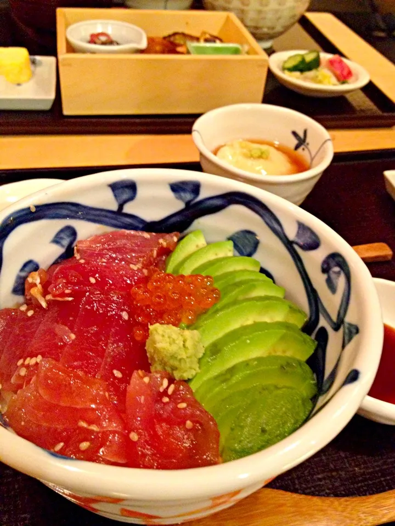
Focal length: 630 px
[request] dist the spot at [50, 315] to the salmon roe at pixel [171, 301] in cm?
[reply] About 5.6 centimetres apart.
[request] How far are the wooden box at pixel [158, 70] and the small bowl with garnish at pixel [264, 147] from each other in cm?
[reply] My estimate is 10.7 centimetres.
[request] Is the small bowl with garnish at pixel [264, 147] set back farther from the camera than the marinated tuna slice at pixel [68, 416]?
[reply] Yes.
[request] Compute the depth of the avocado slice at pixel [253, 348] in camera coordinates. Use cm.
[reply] Roughly 27.9 centimetres.
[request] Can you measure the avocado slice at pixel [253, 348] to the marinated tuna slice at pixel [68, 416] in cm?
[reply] approx 8.4 centimetres
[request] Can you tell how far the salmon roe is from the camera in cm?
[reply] Roughly 29.0 centimetres from the viewpoint.
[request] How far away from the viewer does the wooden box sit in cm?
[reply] About 47.4 centimetres from the camera.
